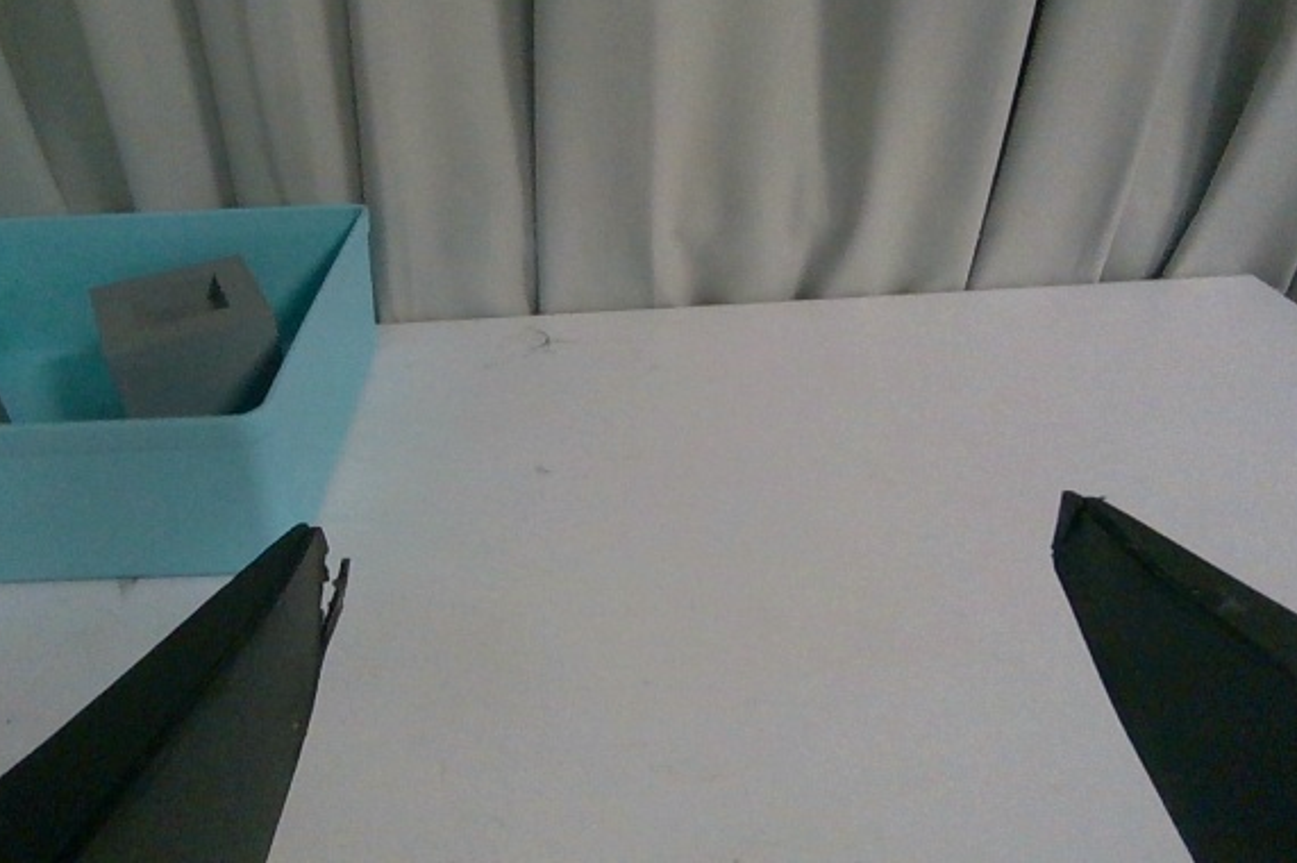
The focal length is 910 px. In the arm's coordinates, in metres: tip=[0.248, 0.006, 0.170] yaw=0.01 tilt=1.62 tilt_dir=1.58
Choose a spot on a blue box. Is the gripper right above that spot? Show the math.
Blue box: at (214, 489)
Where the gripper would land: below the image
Error right in the image ≈ -0.186 m
Error up in the image ≈ 0.261 m
Image right, in the arm's axes = (cos(yaw), sin(yaw)) = (cos(0.01), sin(0.01)) = (1.000, 0.010)
Image up, in the arm's axes = (-sin(yaw), cos(yaw)) = (-0.010, 1.000)
Move = error right · image right + error up · image up = -0.186 · (1.000, 0.010) + 0.261 · (-0.010, 1.000) = (-0.189, 0.259) m
New position = tip + move = (0.248, 0.006) + (-0.189, 0.259) = (0.059, 0.265) m
Distance to move = √((-0.189)² + 0.259²) = 0.321 m
Lined up (within 0.02 m)? 0.321 ≥ 0.02, so no
